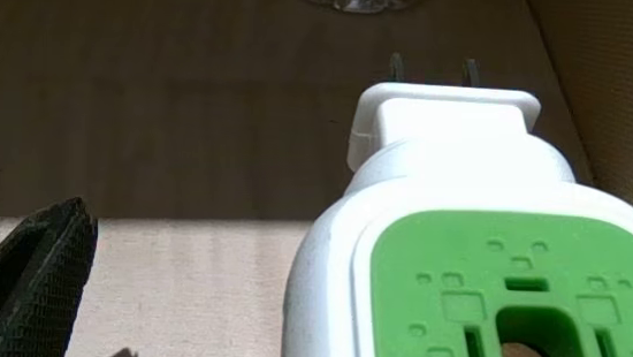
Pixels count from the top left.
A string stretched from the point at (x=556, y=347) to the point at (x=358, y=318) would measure 22 mm.
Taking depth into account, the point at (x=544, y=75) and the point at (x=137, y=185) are 131 mm apart.
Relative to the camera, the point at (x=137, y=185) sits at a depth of 192 mm.
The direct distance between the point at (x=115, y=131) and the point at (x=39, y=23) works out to 54 mm.
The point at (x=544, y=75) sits 238 mm from the camera.
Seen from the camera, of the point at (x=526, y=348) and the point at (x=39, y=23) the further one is the point at (x=39, y=23).
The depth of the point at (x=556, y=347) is 78 mm.
